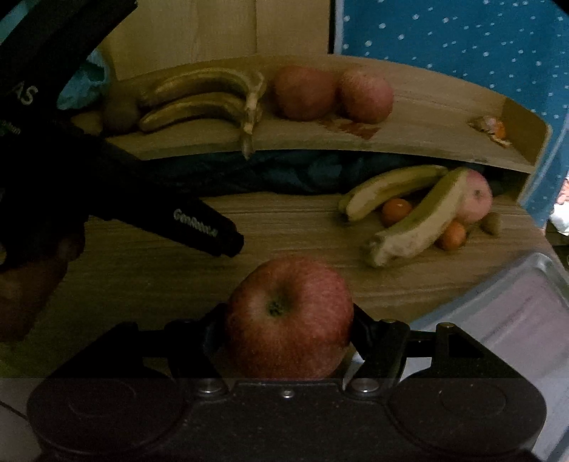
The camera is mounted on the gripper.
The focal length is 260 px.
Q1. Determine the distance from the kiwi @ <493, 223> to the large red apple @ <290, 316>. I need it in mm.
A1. 272 millimetres

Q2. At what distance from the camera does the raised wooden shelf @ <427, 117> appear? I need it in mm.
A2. 293 millimetres

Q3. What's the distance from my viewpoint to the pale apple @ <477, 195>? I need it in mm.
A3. 217 millimetres

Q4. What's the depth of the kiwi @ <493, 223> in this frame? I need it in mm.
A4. 235 millimetres

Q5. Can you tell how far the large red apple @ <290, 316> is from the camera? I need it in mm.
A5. 101 millimetres

